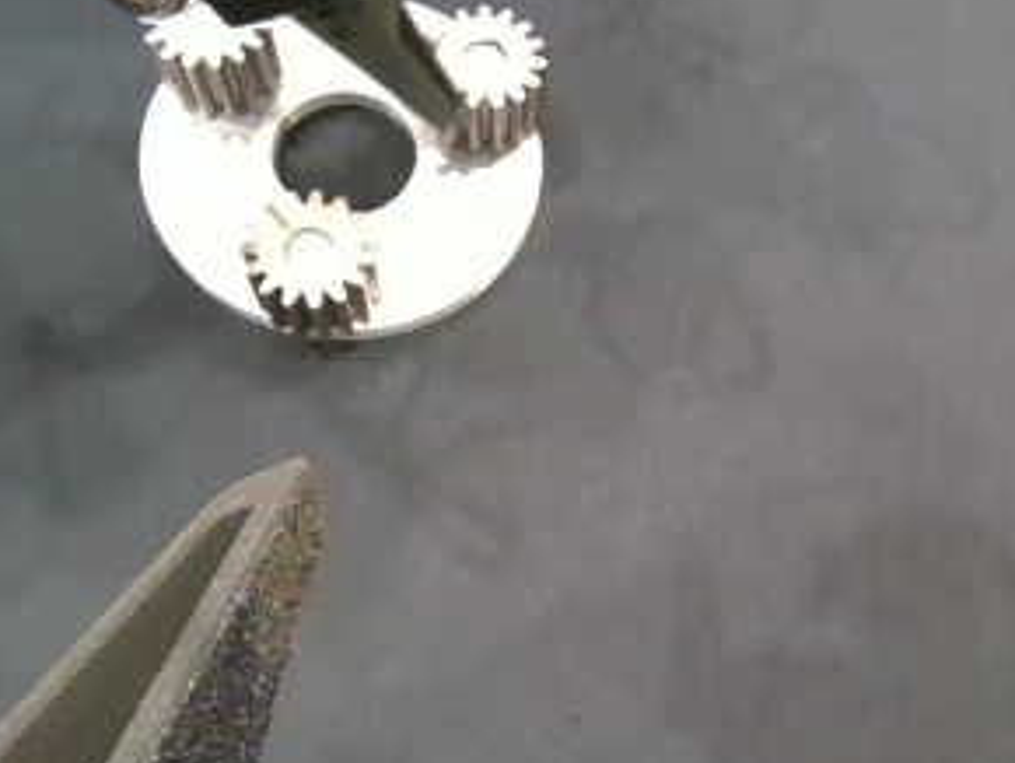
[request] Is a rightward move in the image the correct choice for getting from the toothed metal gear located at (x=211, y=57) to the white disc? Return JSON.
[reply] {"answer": "yes"}
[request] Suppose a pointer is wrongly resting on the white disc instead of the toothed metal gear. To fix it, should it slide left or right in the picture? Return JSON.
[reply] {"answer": "left"}
